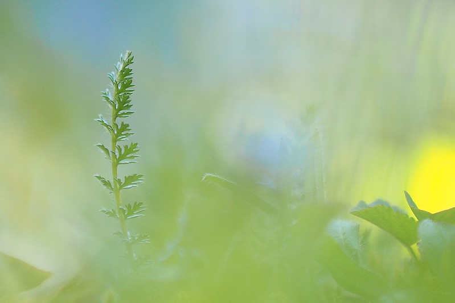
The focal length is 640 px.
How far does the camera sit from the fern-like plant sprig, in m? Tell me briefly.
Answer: 0.206 m or so.
